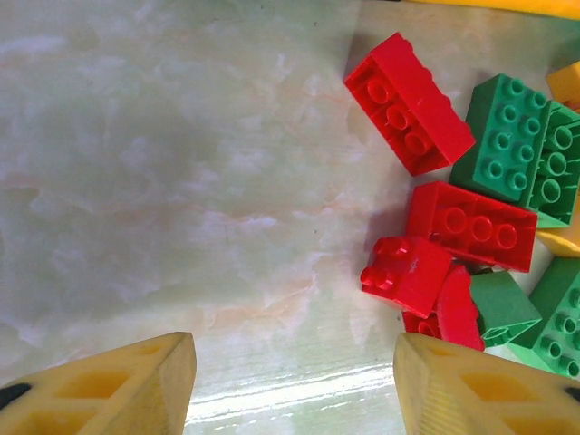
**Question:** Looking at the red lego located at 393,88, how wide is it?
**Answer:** 3.5 cm

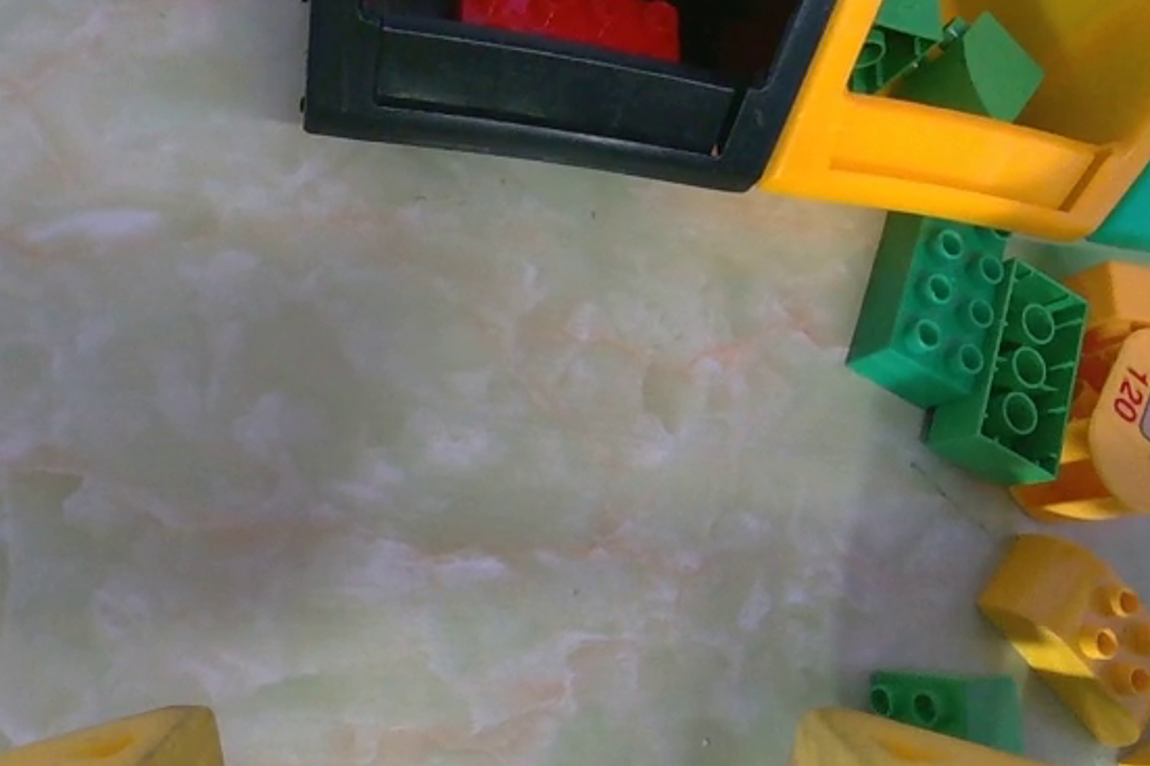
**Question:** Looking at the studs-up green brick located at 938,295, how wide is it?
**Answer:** 4.0 cm

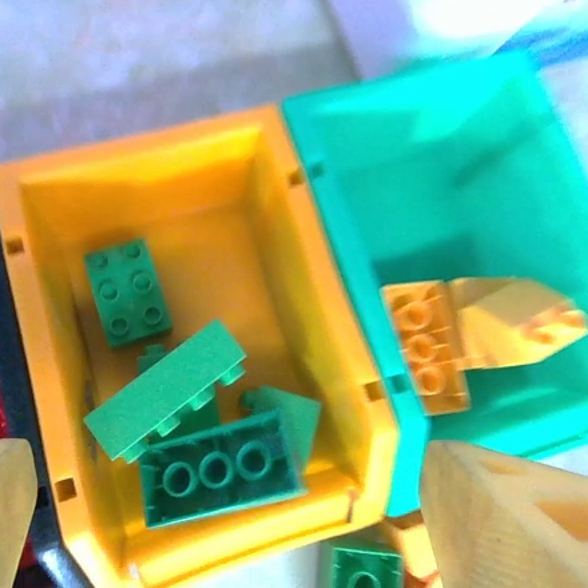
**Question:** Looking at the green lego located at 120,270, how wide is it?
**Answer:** 3.2 cm

